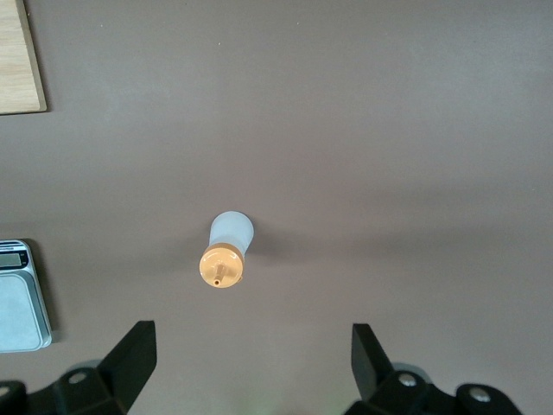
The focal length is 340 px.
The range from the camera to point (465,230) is 0.558 m.
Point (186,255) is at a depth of 0.573 m.
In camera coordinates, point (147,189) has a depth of 0.547 m.
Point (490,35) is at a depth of 0.488 m.
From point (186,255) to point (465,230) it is 0.474 m.
